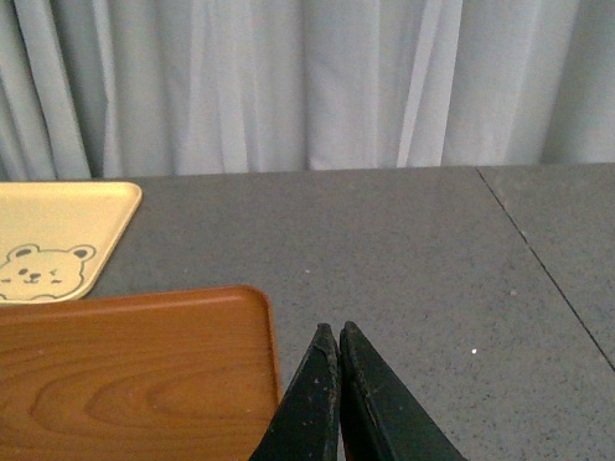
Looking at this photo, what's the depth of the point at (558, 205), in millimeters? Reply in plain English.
Looking through the camera, the point at (558, 205) is about 614 mm away.
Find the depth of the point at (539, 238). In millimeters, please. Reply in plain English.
The estimated depth of the point at (539, 238) from the camera is 554 mm.
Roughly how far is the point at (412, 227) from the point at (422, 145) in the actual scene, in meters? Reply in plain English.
The estimated distance from the point at (422, 145) to the point at (412, 227) is 0.150 m.
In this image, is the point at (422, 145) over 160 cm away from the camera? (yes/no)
No
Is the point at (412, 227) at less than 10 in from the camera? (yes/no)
No
